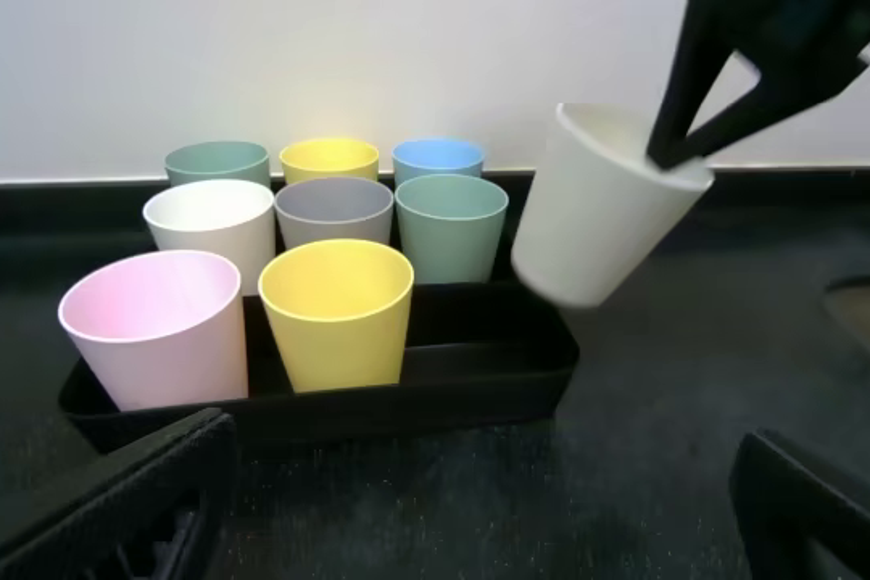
**Question:** If a sideways scanning beam hits the yellow cup at column 334, row 287 after the pink cup at column 152, row 313, is it travelling toward the left or right?
**Answer:** right

**Question:** To pan the camera from the pink cup at column 152, row 313 toward the yellow cup at column 334, row 287, which way should it not turn, right or left?
**Answer:** left

